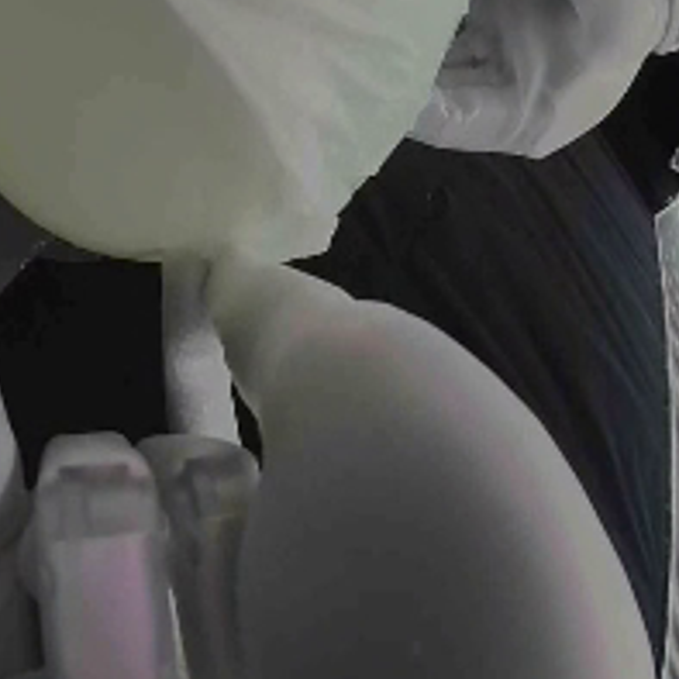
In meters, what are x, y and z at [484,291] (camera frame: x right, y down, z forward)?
(0.367, -0.100, 1.152)

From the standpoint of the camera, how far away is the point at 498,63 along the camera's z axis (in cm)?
23.5

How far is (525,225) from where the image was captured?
1.389 m

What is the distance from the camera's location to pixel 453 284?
1090 millimetres

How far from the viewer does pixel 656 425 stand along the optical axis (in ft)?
4.975

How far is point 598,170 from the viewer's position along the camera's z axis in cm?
197.4

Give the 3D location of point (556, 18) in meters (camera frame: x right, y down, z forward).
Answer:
(0.116, -0.136, 0.214)

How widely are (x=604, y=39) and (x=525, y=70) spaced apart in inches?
1.78

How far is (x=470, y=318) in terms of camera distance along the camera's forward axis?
3.547 feet

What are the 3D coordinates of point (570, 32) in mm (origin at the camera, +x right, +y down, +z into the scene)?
(122, -129, 212)

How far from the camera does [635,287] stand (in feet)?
5.847

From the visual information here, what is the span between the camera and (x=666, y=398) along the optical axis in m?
1.660

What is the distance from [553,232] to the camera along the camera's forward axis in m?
1.480
